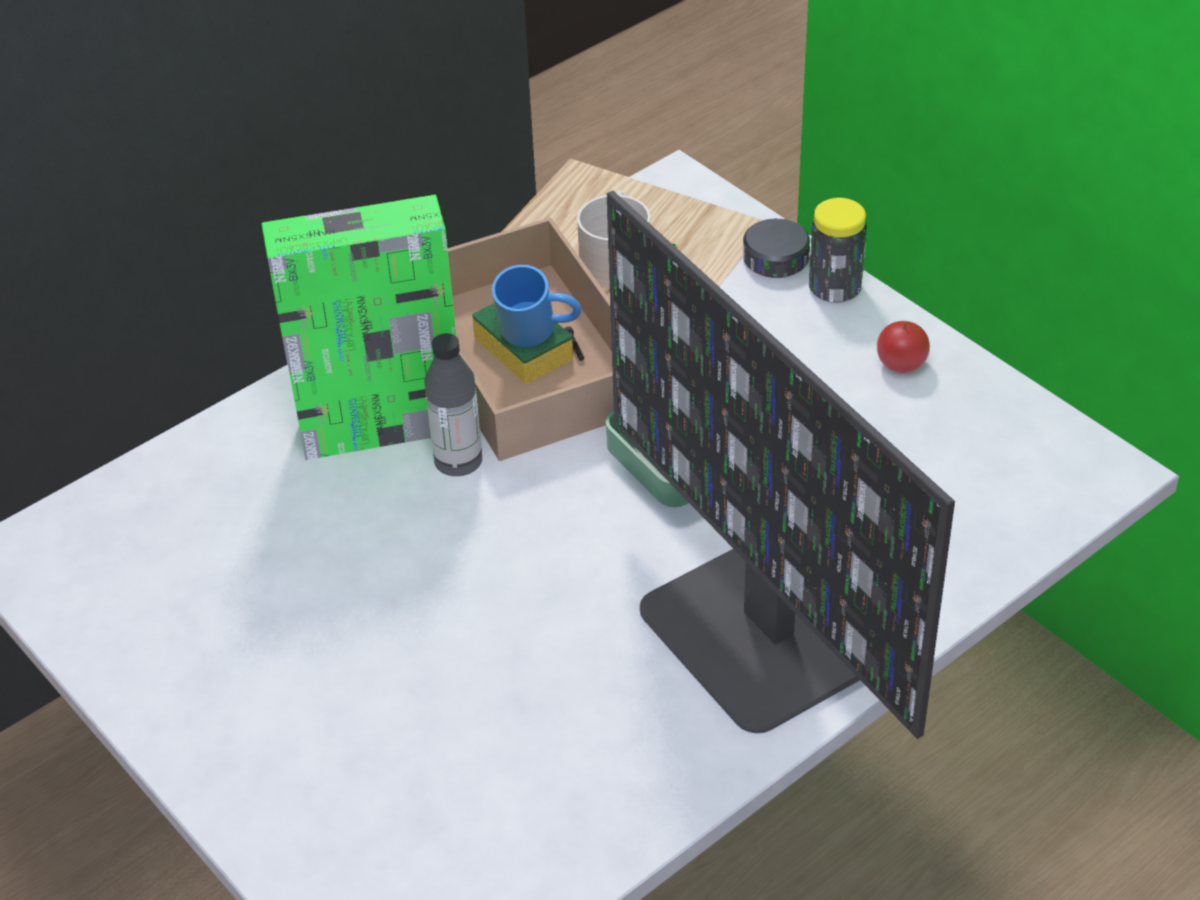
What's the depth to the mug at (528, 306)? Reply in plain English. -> That's 2.44 m.
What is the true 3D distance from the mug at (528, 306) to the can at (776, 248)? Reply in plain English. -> That's roughly 0.34 m.
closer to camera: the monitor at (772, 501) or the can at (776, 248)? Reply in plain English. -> The nearer one is the monitor.
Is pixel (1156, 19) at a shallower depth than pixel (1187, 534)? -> Yes
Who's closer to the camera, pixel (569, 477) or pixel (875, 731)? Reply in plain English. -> I'd say pixel (569, 477).
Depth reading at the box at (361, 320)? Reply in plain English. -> Around 2.23 m.
